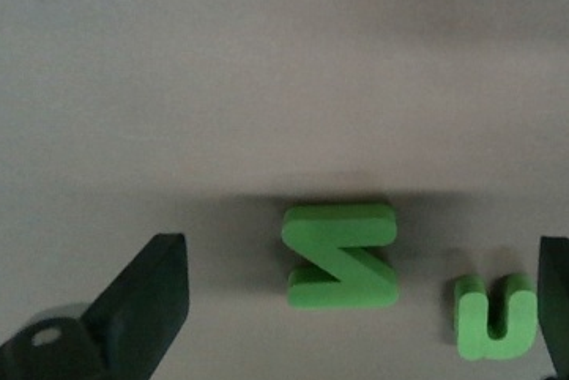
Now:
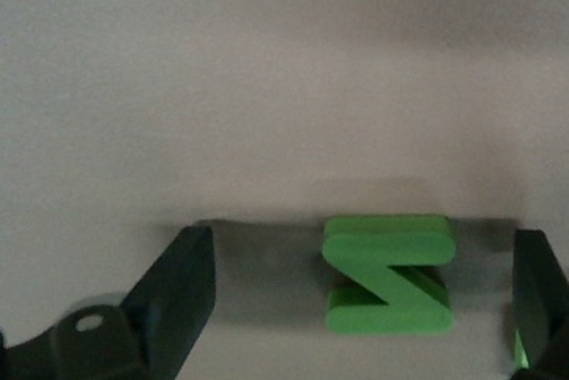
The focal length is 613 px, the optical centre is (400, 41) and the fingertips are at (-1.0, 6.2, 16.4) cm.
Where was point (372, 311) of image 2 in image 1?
[327, 287]
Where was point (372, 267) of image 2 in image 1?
[325, 249]
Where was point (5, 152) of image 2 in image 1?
[3, 155]
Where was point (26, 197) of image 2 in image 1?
[22, 195]
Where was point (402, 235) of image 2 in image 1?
[352, 221]
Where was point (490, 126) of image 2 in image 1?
[426, 122]
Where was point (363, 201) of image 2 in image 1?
[316, 189]
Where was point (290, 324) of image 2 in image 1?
[256, 300]
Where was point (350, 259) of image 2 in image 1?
[306, 242]
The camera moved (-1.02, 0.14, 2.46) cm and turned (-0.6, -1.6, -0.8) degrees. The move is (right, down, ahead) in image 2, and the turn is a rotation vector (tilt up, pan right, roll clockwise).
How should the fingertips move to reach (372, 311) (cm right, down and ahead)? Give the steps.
In image 1: (327, 287)
Lens distortion: small
With the camera's turn undone = (327, 287) rotated by (0.6, 1.6, 0.8) degrees = (341, 278)
Disparity in y = 278 − 311 = -33 px
Pixels from centre = 278 − 41 = 237 px
Depth = (focal length × move down − pixels from centre × move ahead) ÷ disparity = (613 × 0.14 − 237 × 2.46) ÷ (-33) = (85.82 − 583.02) ÷ (-33) = -497.2 ÷ (-33) = 15.1 cm
Right of the camera = (x − centre x) × depth ÷ focal length = (372 − 400) × 15.1 ÷ 613 = -0.7 cm
Down from the camera = (y − centre y) × depth ÷ focal length = (311 − 41) × 15.1 ÷ 613 = 6.7 cm
From the fingertips = (right, down, depth) − fingertips = (-0.7, 6.7, 15.1) − (-1.0, 6.2, 16.4) = (0.3, 0.5, -1.3) cm
Is that point where the fingertips would close? yes
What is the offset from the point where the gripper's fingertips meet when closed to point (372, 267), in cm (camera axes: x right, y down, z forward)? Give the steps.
In image 1: (325, 249)
Lens distortion: small
With the camera's turn undone = (325, 249) rotated by (0.6, 1.6, 0.8) degrees = (340, 240)
Disparity in x = 340 − 372 = -32 px
Pixels from centre = 340 − 400 = -60 px
Depth = (focal length × move right − pixels from centre × move ahead) ÷ disparity = (613 × (-1.02) − (-60) × 2.46) ÷ (-32) = (-625.26 − (-147.6)) ÷ (-32) = -477.66 ÷ (-32) = 14.9 cm
Right of the camera = (x − centre x) × depth ÷ focal length = (372 − 400) × 14.9 ÷ 613 = -0.7 cm
Down from the camera = (y − centre y) × depth ÷ focal length = (267 − 41) × 14.9 ÷ 613 = 5.5 cm
From the fingertips = (right, down, depth) − fingertips = (-0.7, 5.5, 14.9) − (-1.0, 6.2, 16.4) = (0.3, -0.7, -1.5) cm
Is that point where the fingertips would close? yes
